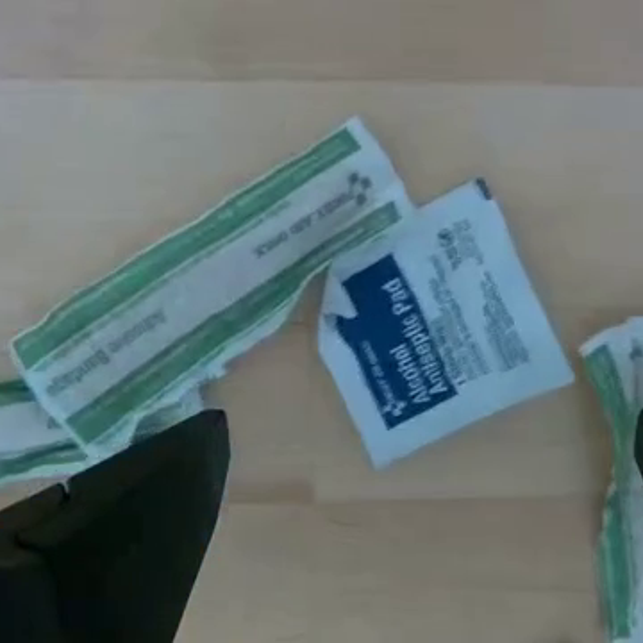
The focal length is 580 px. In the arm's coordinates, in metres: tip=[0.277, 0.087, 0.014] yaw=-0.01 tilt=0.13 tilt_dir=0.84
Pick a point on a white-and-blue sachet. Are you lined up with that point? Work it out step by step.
White-and-blue sachet: at (442, 322)
Going straight down, the gripper lands at: (413, 387)
Offset right in the picture ≈ 0.006 m
Offset up in the picture ≈ 0.015 m
Picture right, in the arm's axes = (cos(yaw), sin(yaw)) = (cos(-0.01), sin(-0.01)) = (1.000, -0.010)
Picture up, in the arm's axes = (-sin(yaw), cos(yaw)) = (0.010, 1.000)
Move = offset right * picture right + offset up * picture up = 0.006 * (1.000, -0.010) + 0.015 * (0.010, 1.000) = (0.006, 0.015) m
Goal = tip + move = (0.277, 0.087) + (0.006, 0.015) = (0.283, 0.102) m
Distance to move = sqrt(0.006^2 + 0.015^2) = 0.016 m
Lined up (within 0.02 m)? 0.016 < 0.02, so yes
